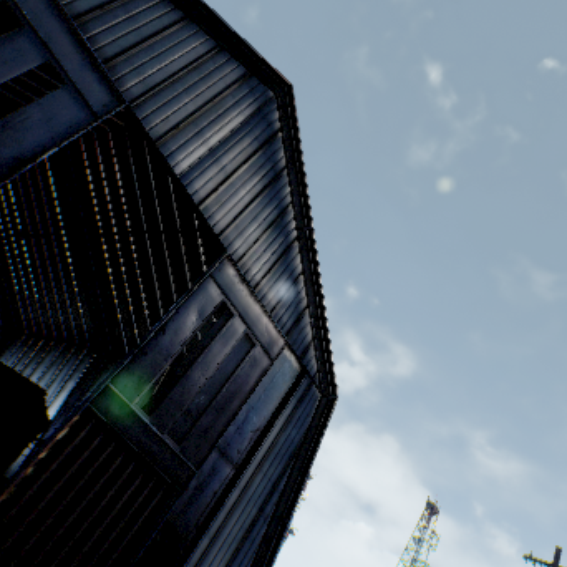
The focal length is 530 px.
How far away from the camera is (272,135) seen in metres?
20.2

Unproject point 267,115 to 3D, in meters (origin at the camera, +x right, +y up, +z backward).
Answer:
(-0.58, 6.40, -19.96)

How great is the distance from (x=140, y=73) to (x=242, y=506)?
1492 cm

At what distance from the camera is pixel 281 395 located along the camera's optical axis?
21.2 meters

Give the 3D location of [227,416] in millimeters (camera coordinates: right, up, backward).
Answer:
(-1764, -4455, -19231)

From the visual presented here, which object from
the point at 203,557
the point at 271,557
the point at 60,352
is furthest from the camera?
the point at 60,352

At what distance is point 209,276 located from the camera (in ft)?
60.0

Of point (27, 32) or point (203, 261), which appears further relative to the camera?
point (203, 261)

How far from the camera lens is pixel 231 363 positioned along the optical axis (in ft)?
63.6

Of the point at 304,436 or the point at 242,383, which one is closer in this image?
the point at 242,383

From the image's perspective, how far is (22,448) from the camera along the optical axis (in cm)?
1996

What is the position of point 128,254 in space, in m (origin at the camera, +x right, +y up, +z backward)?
(-8.37, 1.76, -31.32)

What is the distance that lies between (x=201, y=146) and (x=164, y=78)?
2355 mm

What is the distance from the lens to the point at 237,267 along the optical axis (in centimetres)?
1905

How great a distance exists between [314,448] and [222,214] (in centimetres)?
1033

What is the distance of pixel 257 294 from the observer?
2011 cm

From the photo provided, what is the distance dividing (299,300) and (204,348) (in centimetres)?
482

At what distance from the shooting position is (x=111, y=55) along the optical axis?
51.2 ft

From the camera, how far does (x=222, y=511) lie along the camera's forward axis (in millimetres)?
19551

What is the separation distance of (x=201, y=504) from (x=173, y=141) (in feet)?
38.7

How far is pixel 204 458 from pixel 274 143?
11.3 meters

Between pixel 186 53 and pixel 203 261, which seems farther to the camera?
pixel 203 261

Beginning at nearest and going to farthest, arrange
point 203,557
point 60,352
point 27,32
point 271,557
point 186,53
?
point 27,32 < point 186,53 < point 203,557 < point 271,557 < point 60,352
